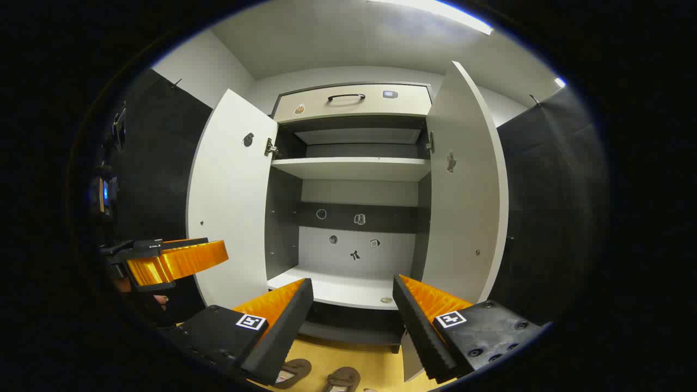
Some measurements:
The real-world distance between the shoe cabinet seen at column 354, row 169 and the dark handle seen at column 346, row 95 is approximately 11 inches.
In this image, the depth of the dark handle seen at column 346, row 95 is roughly 18 inches.
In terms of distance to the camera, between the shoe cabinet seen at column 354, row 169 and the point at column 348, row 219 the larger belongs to the point at column 348, row 219.
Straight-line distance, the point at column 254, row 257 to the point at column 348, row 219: 16 inches.
